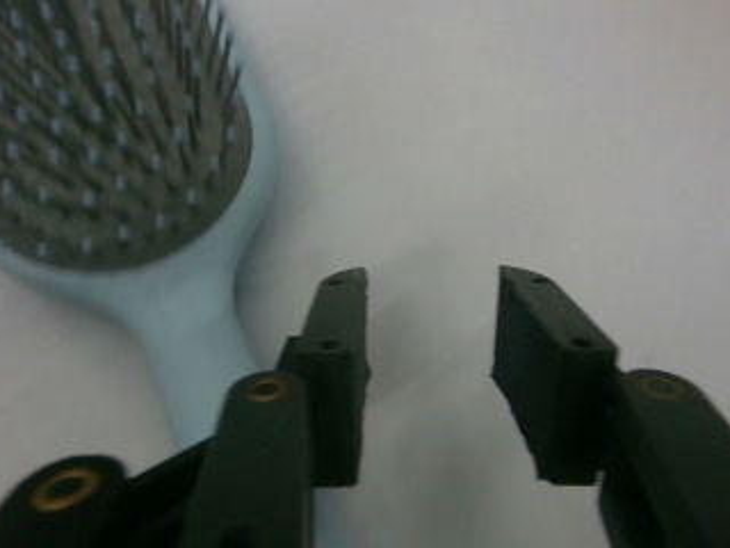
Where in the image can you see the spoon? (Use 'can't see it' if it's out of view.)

can't see it

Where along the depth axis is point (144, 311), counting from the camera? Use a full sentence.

The picture puts point (144, 311) at a depth of 10.9cm.

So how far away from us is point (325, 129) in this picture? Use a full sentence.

Judging by eye, point (325, 129) is 13.8cm from the camera.

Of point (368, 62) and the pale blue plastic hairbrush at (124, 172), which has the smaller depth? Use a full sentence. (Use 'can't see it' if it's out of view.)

Measured from the camera, the closer of point (368, 62) and the pale blue plastic hairbrush at (124, 172) is the pale blue plastic hairbrush at (124, 172).

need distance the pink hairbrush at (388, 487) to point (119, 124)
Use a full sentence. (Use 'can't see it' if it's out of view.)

can't see it

